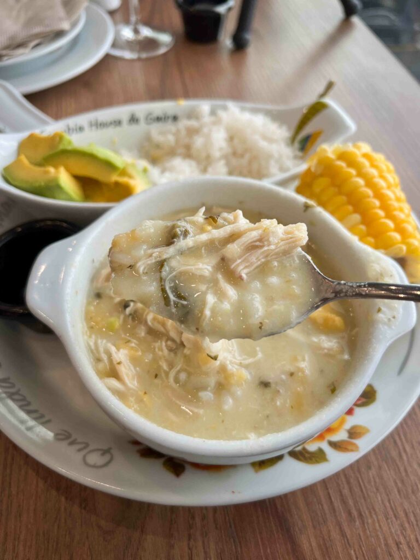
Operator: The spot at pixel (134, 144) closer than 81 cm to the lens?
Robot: yes
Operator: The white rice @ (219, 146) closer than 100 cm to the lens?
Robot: yes
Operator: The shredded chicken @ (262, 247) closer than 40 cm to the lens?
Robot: yes
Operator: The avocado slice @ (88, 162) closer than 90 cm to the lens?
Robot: yes
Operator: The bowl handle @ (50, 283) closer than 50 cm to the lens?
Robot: yes
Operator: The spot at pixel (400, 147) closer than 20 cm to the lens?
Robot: no
